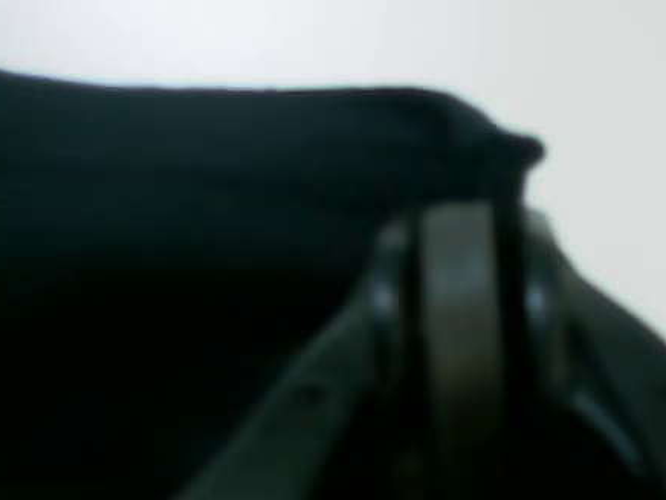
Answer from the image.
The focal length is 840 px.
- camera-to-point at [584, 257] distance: 15.0 cm
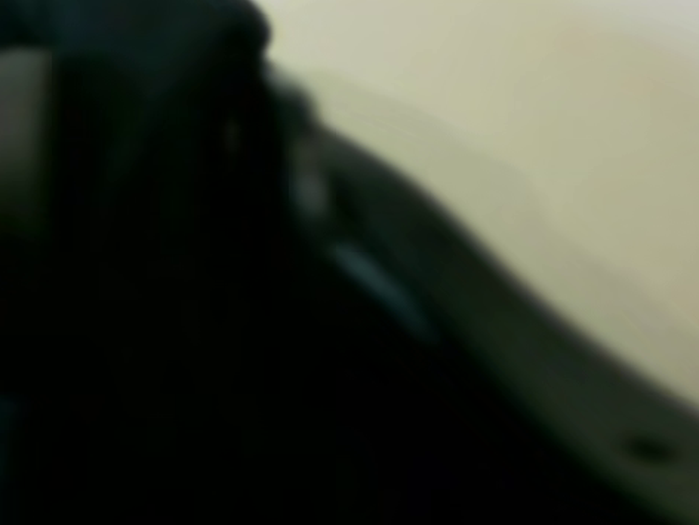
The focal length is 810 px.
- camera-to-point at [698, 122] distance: 14.4 cm
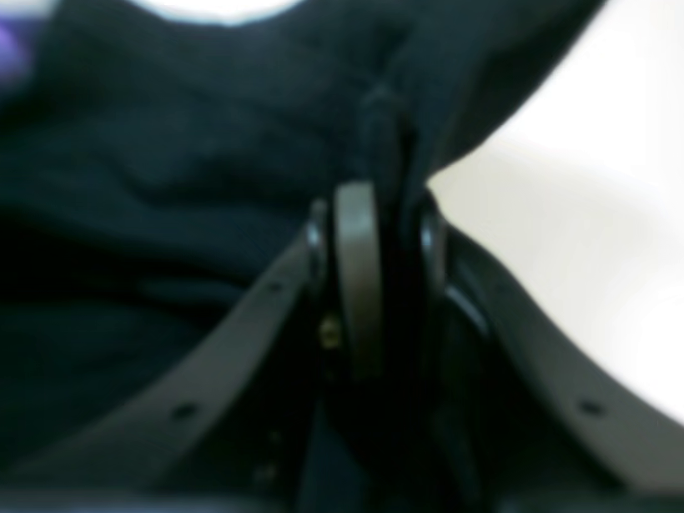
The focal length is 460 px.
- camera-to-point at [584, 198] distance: 15.5 cm
